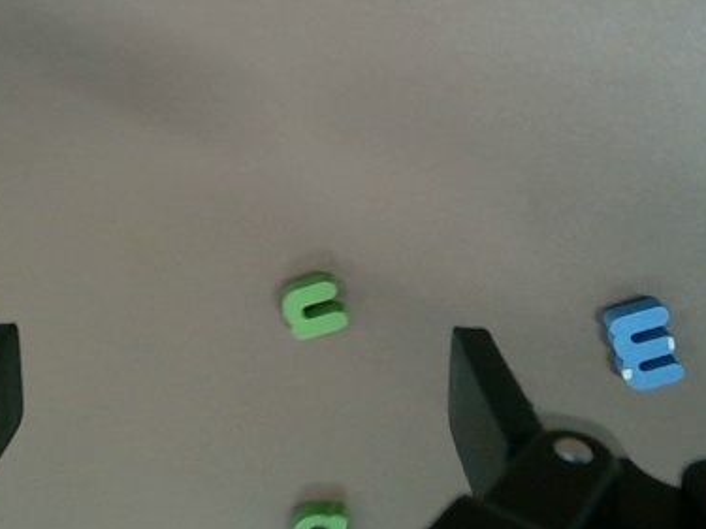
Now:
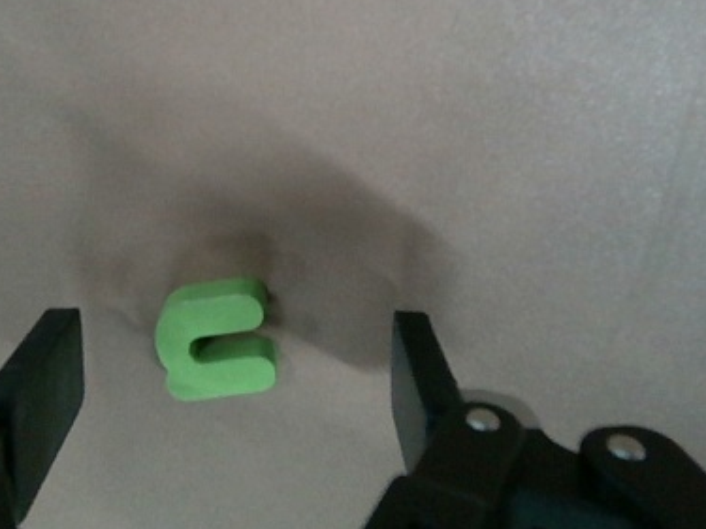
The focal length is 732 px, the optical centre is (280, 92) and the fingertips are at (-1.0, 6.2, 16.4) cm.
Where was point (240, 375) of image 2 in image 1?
[329, 322]
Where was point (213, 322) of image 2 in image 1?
[313, 297]
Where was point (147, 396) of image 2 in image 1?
[281, 340]
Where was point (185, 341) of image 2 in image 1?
[299, 309]
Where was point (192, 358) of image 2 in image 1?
[304, 317]
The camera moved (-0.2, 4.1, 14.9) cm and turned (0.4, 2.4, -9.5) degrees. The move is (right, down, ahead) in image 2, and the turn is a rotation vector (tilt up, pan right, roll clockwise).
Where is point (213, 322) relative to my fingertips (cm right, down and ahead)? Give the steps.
In image 1: (313, 297)
Lens distortion: small, but there's too little parallax to triangulate reliably
Depth by eye ≈ 15.1 cm
Right of the camera = (x - centre x) · depth / focal length = (213 - 280) · 15.1 / 732 = -1.4 cm
Down from the camera = (y - centre y) · depth / focal length = (322 - 92) · 15.1 / 732 = 4.7 cm
From the fingertips = (right, down, depth) - fingertips = (-1.4, 4.7, 15.1) - (-1.0, 6.2, 16.4) = (-0.4, -1.5, -1.3) cm
Would closing now pinch that exact spot? maybe
